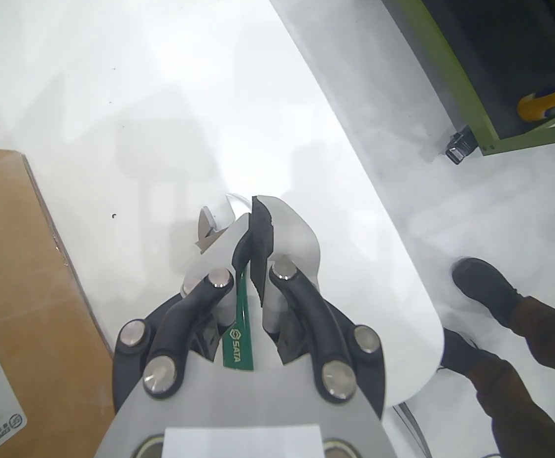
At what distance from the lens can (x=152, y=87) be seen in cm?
14.3

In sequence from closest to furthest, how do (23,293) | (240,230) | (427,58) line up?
1. (240,230)
2. (23,293)
3. (427,58)

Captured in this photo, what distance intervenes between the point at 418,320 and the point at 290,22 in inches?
33.74

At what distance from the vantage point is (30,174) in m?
0.165

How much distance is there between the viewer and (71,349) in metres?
0.157

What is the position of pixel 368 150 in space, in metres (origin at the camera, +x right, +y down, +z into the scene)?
(0.264, -0.231, 0.712)

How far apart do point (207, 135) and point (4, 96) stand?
0.188 metres

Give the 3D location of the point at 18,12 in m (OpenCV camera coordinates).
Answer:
(-0.209, -0.177, 0.141)

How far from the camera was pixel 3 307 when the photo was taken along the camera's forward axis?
12.5 centimetres

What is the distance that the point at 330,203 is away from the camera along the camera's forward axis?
14.5 cm

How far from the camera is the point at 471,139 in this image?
61.1cm

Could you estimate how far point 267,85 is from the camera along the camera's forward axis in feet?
0.450

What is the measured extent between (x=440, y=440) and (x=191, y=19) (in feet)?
4.120

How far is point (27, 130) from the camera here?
158 mm

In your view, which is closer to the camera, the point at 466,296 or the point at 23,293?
the point at 23,293

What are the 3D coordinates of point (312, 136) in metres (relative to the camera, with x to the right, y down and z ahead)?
(0.019, -0.054, 0.140)

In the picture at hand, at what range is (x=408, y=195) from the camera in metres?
0.721

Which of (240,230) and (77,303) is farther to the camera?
(77,303)

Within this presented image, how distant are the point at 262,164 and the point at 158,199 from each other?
0.251 feet

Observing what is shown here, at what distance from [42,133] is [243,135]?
0.535ft

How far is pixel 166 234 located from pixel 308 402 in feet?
0.456

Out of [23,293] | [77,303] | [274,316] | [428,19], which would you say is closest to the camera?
[274,316]
